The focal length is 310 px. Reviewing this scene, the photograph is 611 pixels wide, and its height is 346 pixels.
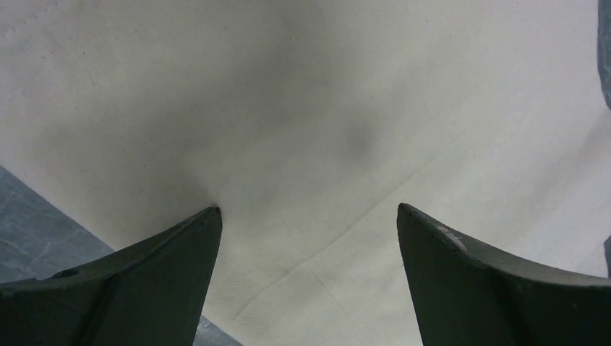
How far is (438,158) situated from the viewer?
0.205 meters

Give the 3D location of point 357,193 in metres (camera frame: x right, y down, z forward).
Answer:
(0.028, 0.012, 0.186)

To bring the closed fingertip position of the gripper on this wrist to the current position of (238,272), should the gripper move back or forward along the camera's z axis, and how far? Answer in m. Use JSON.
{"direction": "forward", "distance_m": 0.022}

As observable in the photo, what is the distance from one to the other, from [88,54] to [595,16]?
12.45 inches

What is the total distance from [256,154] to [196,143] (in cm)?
2.8

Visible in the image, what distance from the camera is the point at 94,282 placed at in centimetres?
6.5

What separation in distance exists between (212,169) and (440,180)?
0.150m

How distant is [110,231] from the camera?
138 millimetres

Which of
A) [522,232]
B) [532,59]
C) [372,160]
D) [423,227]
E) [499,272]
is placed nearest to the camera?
[499,272]

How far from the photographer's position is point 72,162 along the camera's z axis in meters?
0.124

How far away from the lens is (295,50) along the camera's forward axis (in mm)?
145

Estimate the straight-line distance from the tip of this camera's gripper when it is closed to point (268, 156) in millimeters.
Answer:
34

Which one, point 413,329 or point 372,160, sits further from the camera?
point 413,329

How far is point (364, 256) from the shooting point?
206 millimetres

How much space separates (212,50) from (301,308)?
15.8cm

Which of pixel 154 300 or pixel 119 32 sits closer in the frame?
pixel 154 300

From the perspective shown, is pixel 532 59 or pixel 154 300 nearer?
pixel 154 300

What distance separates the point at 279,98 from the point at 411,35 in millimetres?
81

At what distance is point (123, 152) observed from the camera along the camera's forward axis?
13.0cm

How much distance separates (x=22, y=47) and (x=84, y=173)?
0.158ft

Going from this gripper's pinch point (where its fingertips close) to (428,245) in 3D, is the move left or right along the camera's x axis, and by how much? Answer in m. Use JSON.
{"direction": "right", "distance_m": 0.043}

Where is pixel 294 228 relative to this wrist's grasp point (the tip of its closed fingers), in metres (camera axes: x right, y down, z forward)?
(-0.007, 0.012, 0.027)

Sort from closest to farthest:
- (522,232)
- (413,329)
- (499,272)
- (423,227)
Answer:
(499,272), (423,227), (413,329), (522,232)

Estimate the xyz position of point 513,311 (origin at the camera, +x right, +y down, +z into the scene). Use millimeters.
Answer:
(42, 29, 64)

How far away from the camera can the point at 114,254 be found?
0.285ft

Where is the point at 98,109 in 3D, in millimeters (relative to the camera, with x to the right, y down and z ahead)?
(-84, -25, 122)

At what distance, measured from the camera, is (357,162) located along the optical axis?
0.179 m
